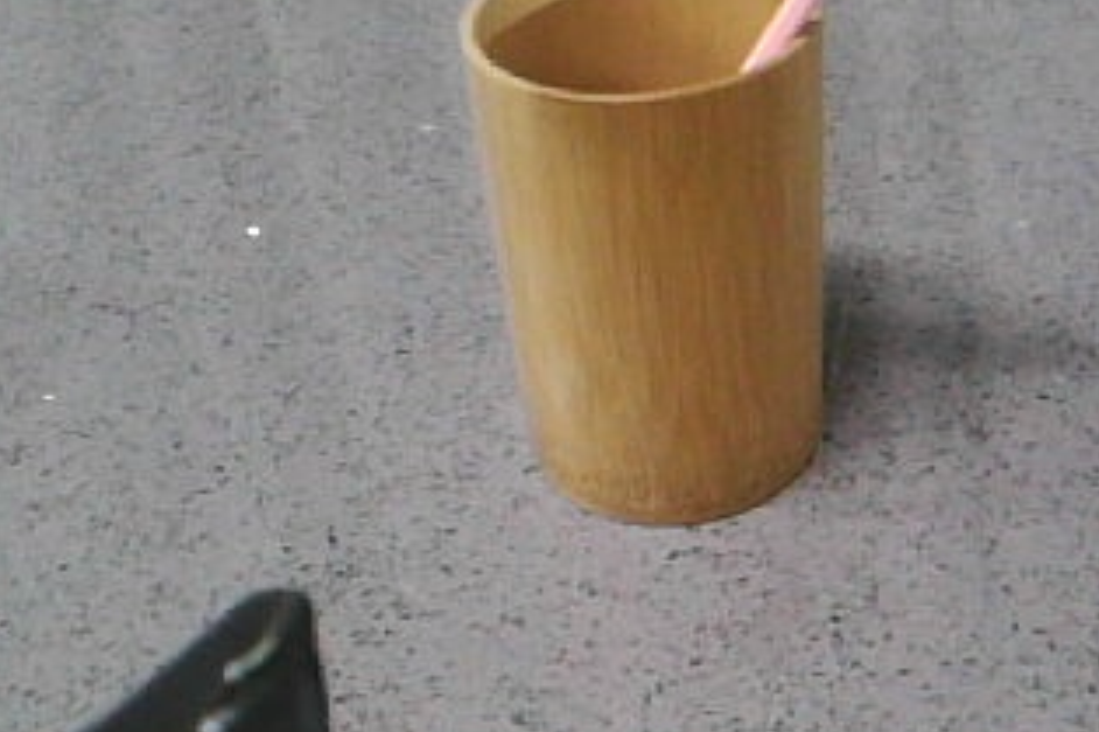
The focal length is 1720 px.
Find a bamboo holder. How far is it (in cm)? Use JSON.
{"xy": [649, 169], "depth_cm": 36.6}
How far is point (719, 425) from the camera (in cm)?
41.8
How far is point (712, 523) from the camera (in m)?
0.44
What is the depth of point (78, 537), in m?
0.44
